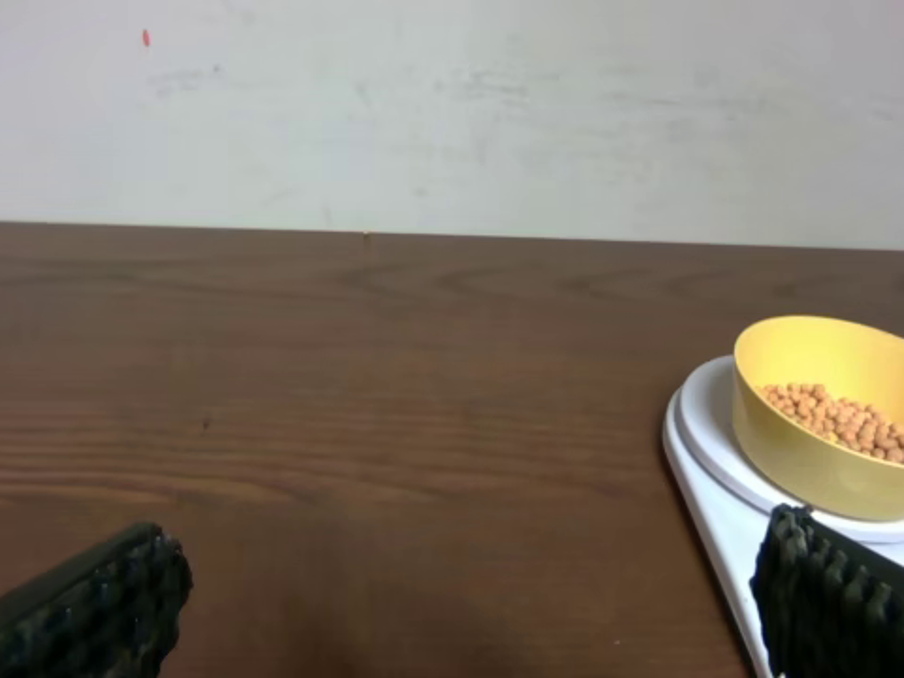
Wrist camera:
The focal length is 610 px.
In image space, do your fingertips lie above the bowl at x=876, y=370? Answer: no
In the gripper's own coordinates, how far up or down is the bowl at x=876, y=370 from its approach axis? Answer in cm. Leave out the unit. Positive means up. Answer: -9.0
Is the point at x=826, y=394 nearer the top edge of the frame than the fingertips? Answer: yes
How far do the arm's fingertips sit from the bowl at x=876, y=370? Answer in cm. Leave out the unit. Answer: 32.7
